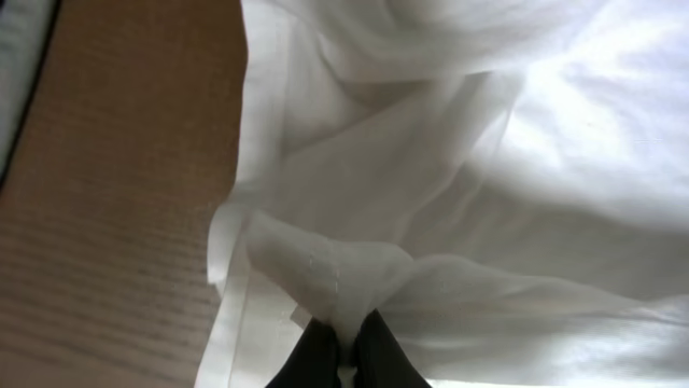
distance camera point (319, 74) 0.157 m.
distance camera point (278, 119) 0.157 m.
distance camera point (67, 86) 0.150 m.
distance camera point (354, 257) 0.158 m.
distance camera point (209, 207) 0.159 m.
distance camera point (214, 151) 0.159 m.
